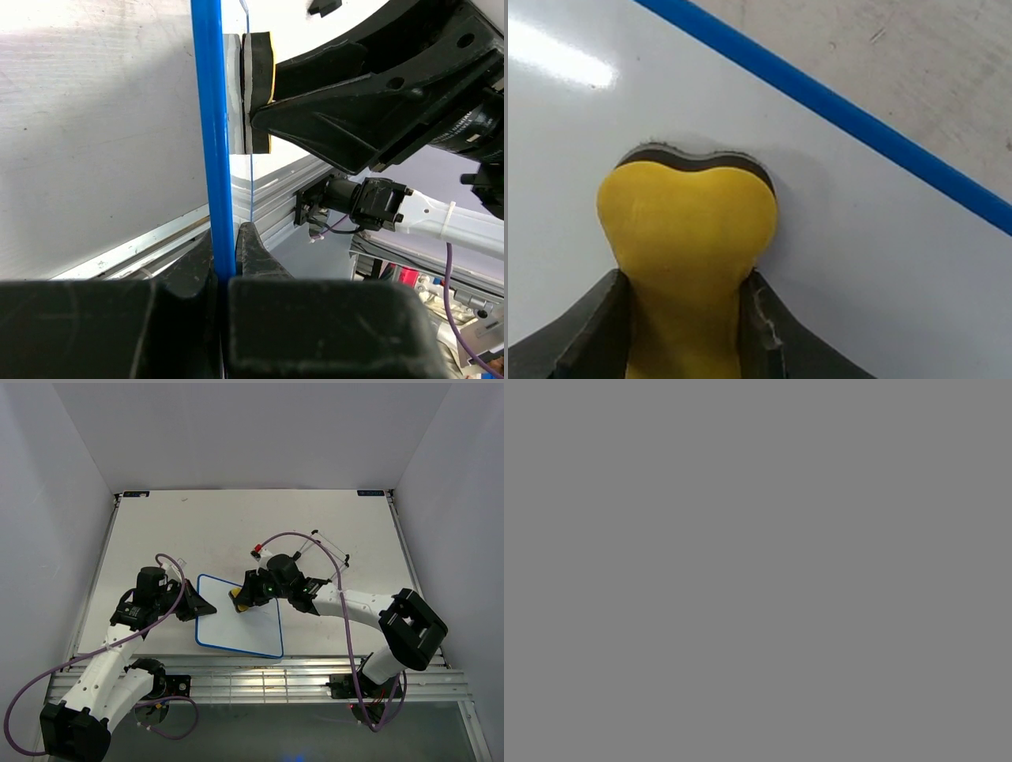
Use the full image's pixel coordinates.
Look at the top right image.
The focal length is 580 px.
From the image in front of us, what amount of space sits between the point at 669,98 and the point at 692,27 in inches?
0.68

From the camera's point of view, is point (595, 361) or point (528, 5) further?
point (528, 5)

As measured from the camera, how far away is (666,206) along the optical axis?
127mm

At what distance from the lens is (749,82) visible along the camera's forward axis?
0.13m

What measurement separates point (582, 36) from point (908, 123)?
0.453 ft

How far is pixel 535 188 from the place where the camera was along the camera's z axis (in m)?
0.14

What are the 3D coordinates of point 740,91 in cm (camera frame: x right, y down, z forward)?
(-0.5, -2.2, 13.4)

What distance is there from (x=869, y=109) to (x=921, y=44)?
0.100ft

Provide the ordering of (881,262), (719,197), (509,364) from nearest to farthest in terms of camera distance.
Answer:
(509,364)
(719,197)
(881,262)

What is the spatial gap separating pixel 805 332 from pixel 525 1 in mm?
95

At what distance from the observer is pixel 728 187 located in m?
0.13

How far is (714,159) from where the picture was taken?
0.436ft

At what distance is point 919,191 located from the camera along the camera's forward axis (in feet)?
0.47

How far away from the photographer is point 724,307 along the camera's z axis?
0.14 m

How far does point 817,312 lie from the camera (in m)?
0.16

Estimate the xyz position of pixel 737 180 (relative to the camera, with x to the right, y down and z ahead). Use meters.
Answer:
(-0.005, -0.002, 0.128)

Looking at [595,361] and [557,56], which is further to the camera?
[557,56]
